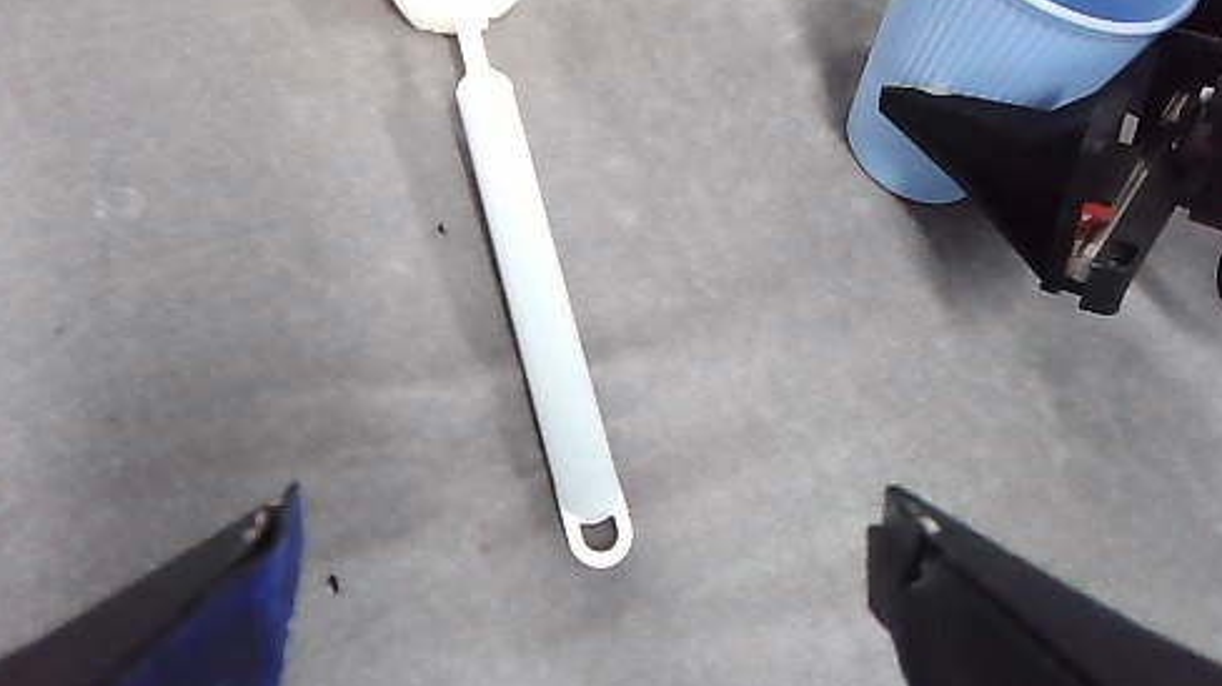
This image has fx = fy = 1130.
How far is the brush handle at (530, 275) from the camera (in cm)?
36.5
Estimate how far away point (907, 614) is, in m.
0.12
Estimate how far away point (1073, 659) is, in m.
0.09
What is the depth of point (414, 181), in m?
0.38
